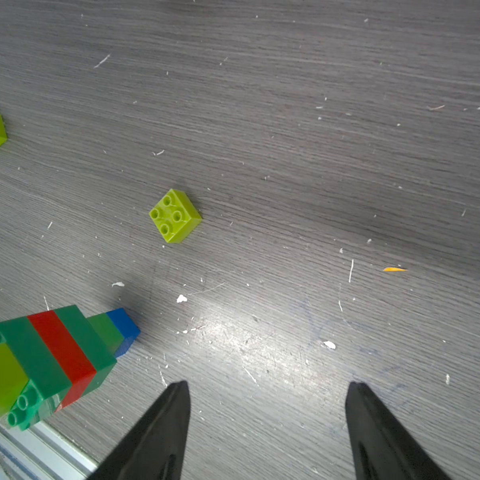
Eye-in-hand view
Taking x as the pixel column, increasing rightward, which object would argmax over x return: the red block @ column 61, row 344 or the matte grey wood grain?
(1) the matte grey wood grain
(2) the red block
(1)
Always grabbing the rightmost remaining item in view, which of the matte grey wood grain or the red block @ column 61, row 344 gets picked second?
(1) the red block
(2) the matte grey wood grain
(1)
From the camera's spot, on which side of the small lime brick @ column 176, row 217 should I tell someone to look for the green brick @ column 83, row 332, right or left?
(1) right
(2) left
(2)
